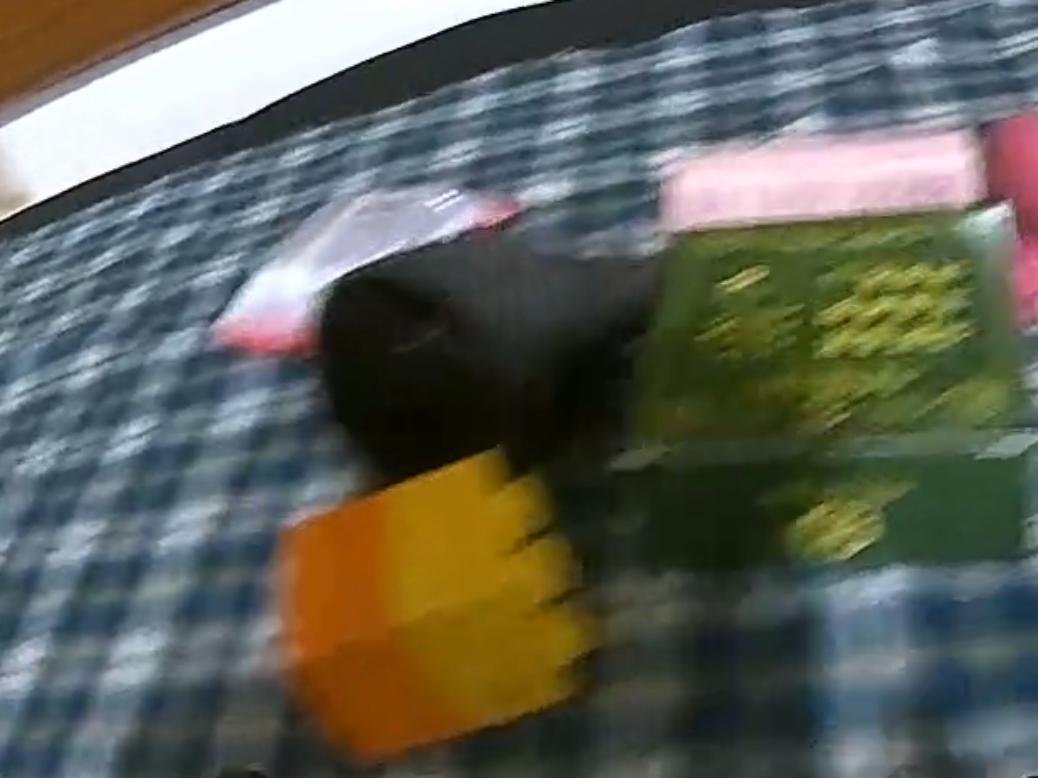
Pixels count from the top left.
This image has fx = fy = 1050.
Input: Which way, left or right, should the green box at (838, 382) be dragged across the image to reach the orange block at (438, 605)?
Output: left
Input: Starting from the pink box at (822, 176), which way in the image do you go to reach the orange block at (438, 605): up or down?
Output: down
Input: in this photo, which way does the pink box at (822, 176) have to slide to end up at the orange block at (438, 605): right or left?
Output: left
